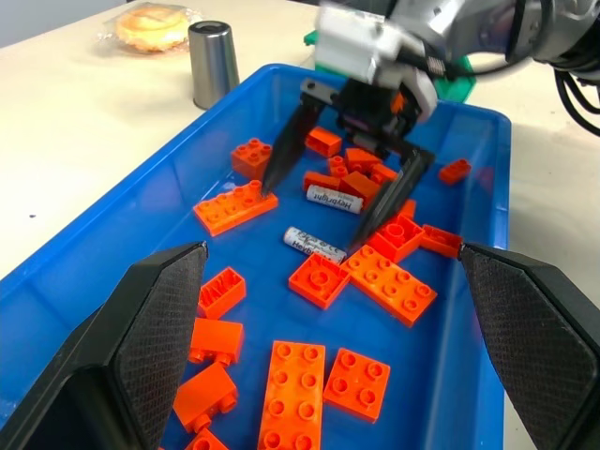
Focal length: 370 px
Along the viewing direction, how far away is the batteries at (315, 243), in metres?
I'd say 0.264 metres.
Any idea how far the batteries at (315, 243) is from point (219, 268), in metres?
Estimated: 0.069 metres.
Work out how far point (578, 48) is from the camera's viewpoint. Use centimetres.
Approximately 24.9 centimetres.
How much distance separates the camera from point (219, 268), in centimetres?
The depth is 25.7 centimetres.
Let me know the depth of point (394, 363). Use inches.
Looks like 8.4 inches.
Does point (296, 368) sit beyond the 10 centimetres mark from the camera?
yes
